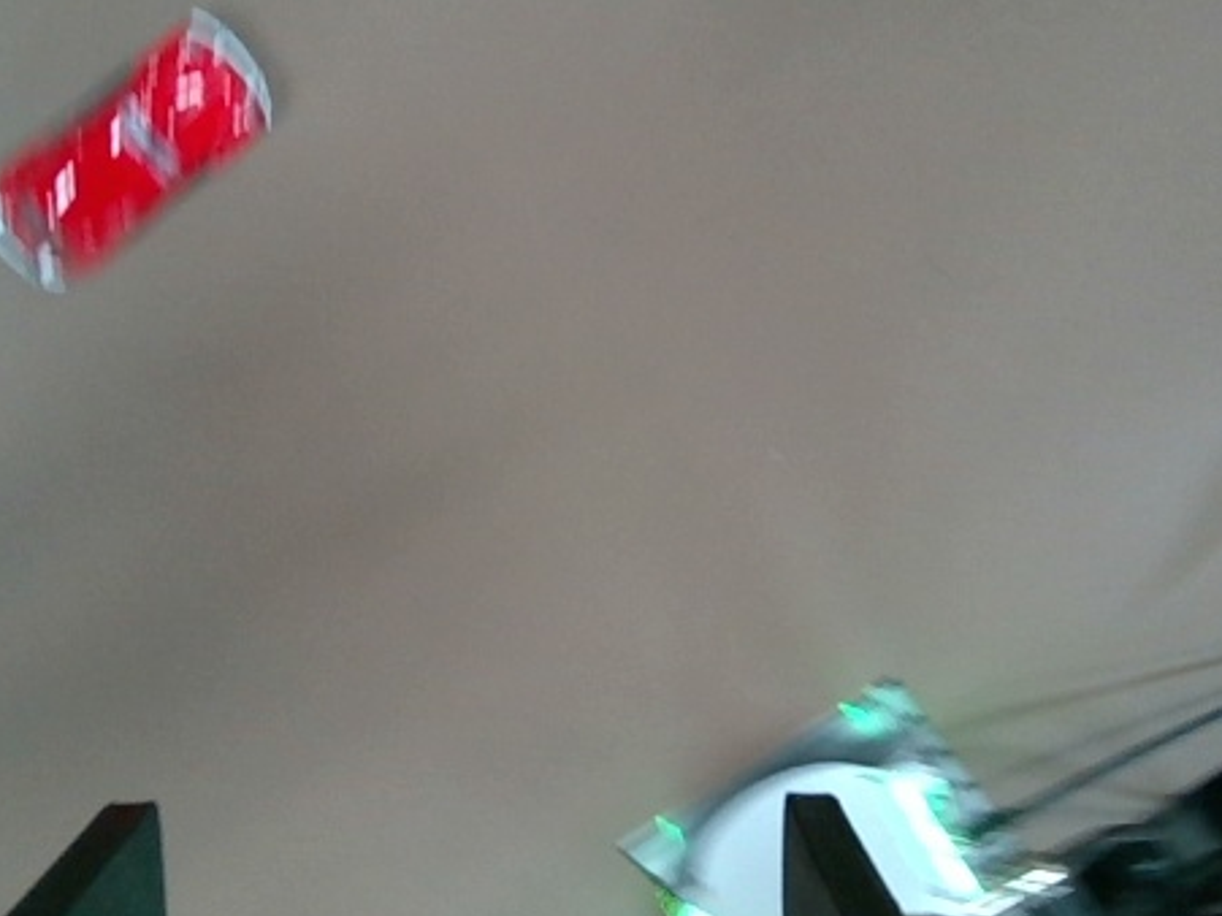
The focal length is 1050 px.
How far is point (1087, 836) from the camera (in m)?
0.738
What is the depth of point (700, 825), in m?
0.649
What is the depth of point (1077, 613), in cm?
63.2
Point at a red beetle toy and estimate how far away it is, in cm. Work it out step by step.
Position in the image: (125, 153)
Edges: (3, 255), (251, 53)
Size in the image = √((251 - 3)² + (255 - 53)²) = 320 px
Physical size ≈ 12.7 cm
Depth = focal length × physical size / size in the image = 1050 × 12.7 / 320 = 41.7 cm
